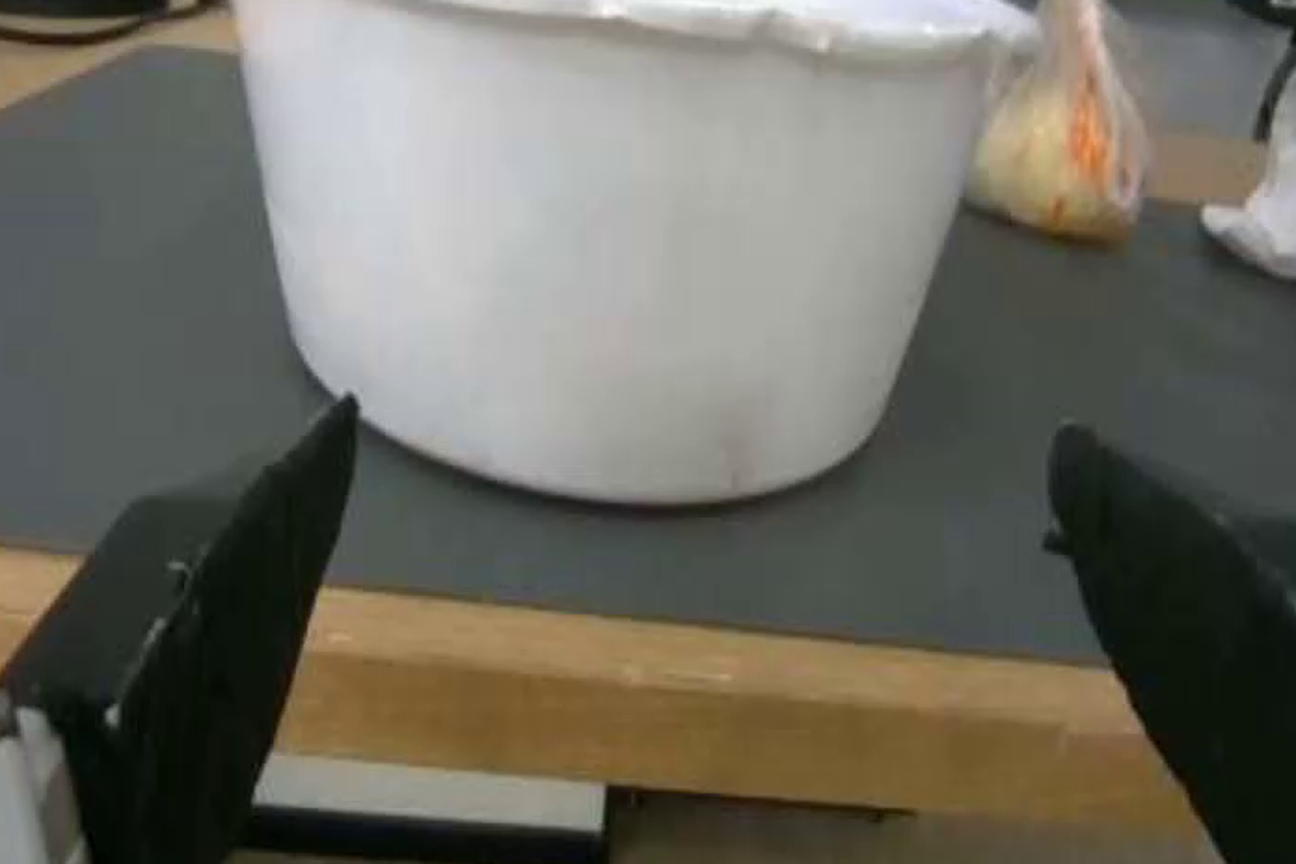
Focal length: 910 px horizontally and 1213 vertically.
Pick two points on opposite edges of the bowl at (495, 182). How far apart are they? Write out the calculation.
True size ≈ 17.0 cm
Edge pixels: (251, 134), (932, 270)
Size in the image = √((932 - 251)² + (270 - 134)²) = 694 px
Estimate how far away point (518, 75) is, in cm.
16.8
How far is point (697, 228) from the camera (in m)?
0.18
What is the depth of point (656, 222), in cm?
18.1
